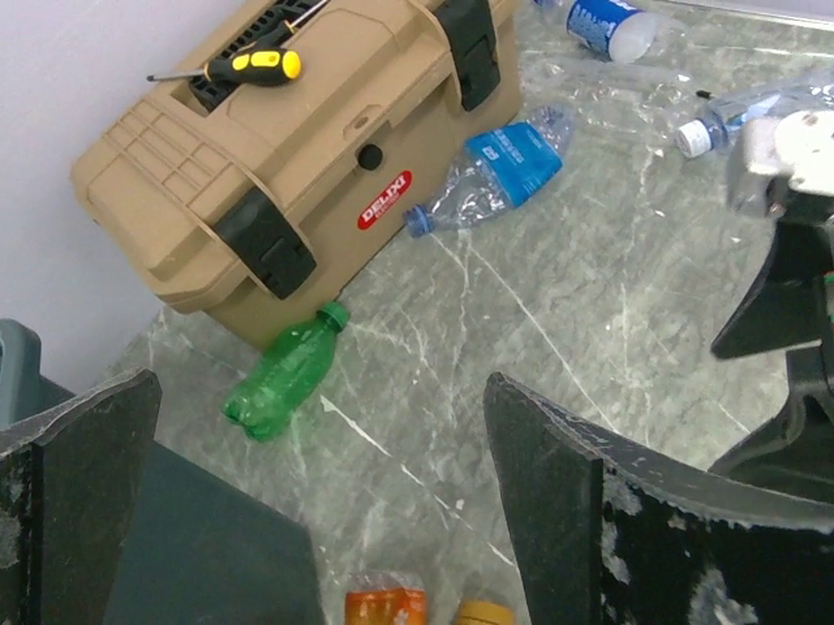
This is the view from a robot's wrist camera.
Prompt: From the camera's view, to catch the green cap located at x=334, y=313 before it topples sideways into the blue-capped bottle located at x=507, y=163, put the support on its right or left side?
Response: Right.

Prompt: Plotting raw top-origin pixel (x, y) centers on a standard y-up chart, which point sits nearer the chart's bottom, the green cap located at x=334, y=313 or the blue-capped bottle located at x=507, y=163?
Response: The blue-capped bottle.

Prompt: Suppose the green cap located at x=334, y=313 is dragged straight away from the blue-capped bottle located at x=507, y=163. Which way does it move in the camera's view, right or left?
Response: Left.

